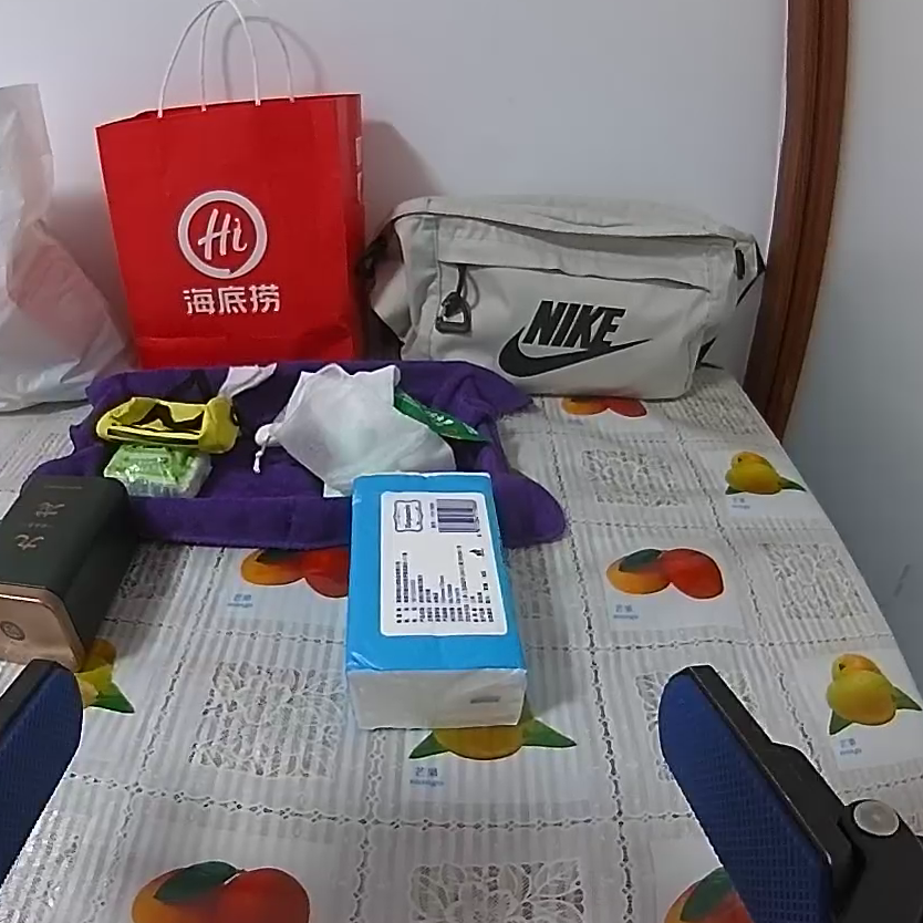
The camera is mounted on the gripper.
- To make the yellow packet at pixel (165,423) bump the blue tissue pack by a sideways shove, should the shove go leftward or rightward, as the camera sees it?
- rightward
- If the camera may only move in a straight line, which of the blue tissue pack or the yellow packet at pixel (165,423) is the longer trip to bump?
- the yellow packet
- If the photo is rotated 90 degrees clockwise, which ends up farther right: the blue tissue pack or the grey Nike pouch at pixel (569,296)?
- the grey Nike pouch
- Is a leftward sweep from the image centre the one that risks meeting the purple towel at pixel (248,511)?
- yes
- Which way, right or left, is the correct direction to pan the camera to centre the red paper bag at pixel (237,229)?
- left
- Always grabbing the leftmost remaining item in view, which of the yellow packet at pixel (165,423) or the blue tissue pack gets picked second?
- the blue tissue pack
